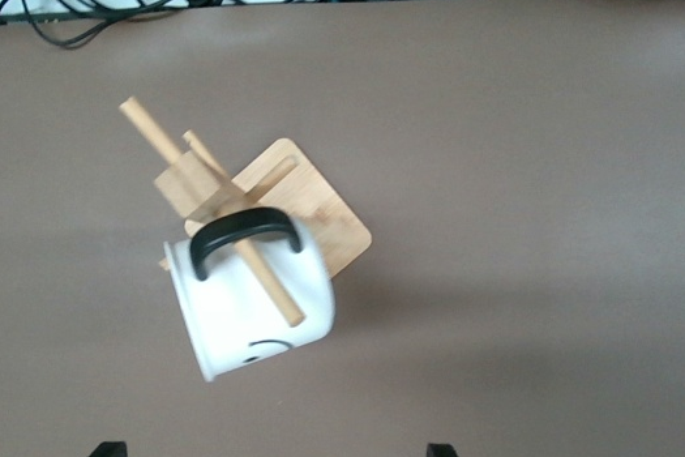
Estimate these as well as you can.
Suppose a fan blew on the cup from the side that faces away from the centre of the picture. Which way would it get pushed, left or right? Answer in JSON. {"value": "right"}
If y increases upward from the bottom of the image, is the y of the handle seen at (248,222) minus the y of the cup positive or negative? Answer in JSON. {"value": "positive"}
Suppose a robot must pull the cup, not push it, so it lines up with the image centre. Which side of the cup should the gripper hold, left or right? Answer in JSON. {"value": "right"}
